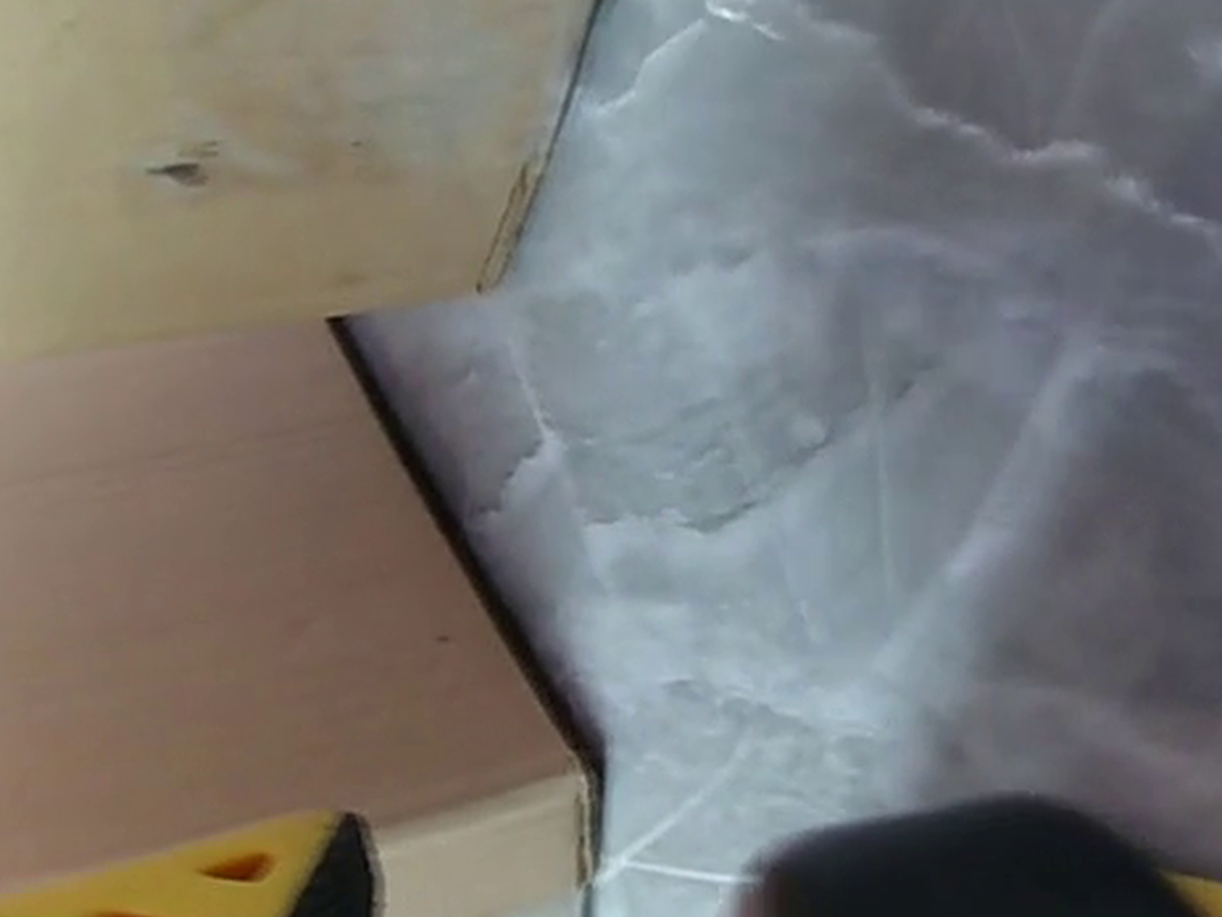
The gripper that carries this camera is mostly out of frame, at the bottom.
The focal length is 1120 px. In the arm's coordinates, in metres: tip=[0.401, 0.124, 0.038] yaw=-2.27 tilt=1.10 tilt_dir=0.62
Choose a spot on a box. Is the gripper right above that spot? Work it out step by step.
Box: at (127, 599)
Where the gripper would land: (928, 753)
Gap right in the picture: about -0.144 m
Gap up in the picture: about -0.037 m (measured in the arm's xy plane; from this camera angle, the point appears above the landing spot)
Picture right, in the arm's axes = (cos(yaw), sin(yaw)) = (cos(-2.27), sin(-2.27)) = (-0.644, -0.765)
Picture up, in the arm's axes = (-sin(yaw), cos(yaw)) = (0.765, -0.644)
Move = gap right * picture right + gap up * picture up = -0.144 * (-0.644, -0.765) + (-0.037) * (0.765, -0.644) = (0.064, 0.134) m
Goal = tip + move = (0.401, 0.124) + (0.064, 0.134) = (0.465, 0.258) m
Distance to move = sqrt(0.064^2 + 0.134^2) = 0.148 m
Lined up (within 0.02 m)? 0.148 >= 0.02, so no
